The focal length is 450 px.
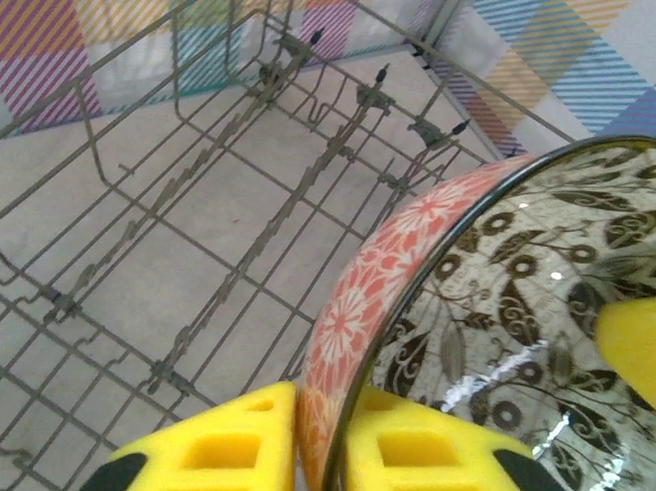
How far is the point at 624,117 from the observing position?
55.3 cm

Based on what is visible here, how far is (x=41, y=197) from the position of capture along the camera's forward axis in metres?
0.429

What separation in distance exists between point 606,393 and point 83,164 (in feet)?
1.595

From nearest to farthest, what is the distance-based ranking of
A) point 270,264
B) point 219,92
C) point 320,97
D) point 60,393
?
point 60,393 < point 270,264 < point 219,92 < point 320,97

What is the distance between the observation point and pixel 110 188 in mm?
419

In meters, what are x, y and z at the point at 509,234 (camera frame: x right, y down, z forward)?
(0.050, -0.003, 0.125)

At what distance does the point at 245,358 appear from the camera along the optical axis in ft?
1.357

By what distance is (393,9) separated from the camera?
0.644 meters

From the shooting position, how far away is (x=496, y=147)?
71.8 cm

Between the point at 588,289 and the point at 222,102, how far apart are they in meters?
0.490

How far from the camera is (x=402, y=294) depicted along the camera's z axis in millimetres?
63

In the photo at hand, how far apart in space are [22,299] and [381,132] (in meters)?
0.441

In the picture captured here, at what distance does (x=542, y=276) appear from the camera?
13.4 centimetres

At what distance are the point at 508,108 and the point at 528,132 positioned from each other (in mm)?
50

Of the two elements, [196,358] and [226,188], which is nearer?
[196,358]

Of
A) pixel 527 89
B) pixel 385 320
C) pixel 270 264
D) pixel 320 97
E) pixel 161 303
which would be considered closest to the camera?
pixel 385 320

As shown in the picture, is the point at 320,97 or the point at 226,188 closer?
the point at 226,188

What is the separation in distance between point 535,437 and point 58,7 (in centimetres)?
48.0

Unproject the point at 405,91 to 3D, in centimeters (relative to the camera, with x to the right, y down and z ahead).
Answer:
(11.2, -22.6, 64.8)

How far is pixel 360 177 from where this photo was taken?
1.798 feet

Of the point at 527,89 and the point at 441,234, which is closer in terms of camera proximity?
the point at 441,234

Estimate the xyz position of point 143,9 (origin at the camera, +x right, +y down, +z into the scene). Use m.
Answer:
(-0.185, -0.236, 0.432)

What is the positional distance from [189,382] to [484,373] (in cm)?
31.0
